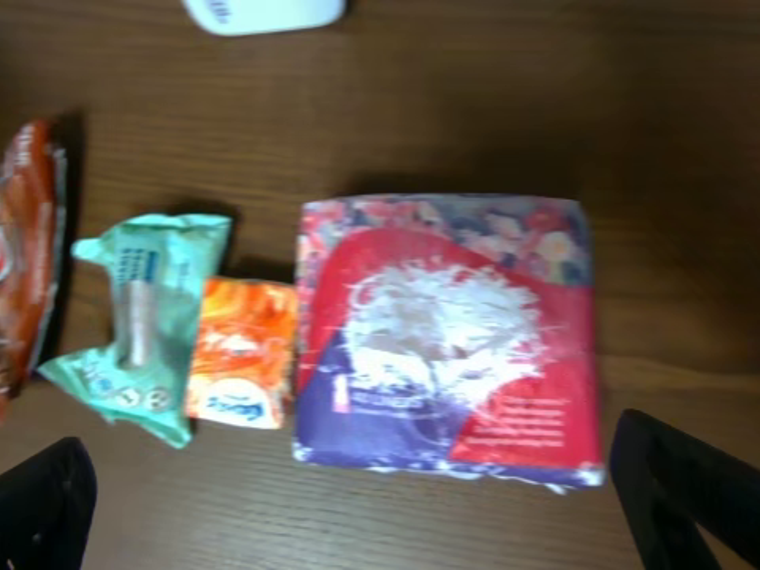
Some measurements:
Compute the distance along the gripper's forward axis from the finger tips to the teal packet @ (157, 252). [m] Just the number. 0.176
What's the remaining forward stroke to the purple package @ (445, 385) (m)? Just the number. 0.104
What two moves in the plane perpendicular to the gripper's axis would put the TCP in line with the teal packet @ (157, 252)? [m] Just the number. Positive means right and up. -0.094, -0.025
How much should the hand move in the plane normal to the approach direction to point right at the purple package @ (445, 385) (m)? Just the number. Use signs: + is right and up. 0.044, -0.056
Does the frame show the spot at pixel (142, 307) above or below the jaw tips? above
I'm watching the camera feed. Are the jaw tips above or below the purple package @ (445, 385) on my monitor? below
